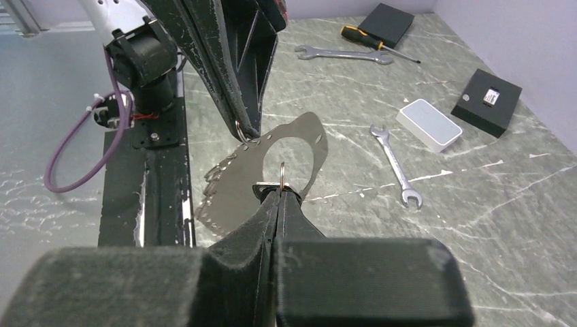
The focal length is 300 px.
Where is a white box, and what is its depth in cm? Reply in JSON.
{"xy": [429, 125], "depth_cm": 54.0}
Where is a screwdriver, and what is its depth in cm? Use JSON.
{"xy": [351, 33], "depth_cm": 69.7}
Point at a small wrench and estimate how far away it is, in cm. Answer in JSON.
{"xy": [409, 193], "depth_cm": 47.0}
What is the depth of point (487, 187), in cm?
49.7
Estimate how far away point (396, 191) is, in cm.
47.5
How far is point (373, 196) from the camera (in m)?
0.465
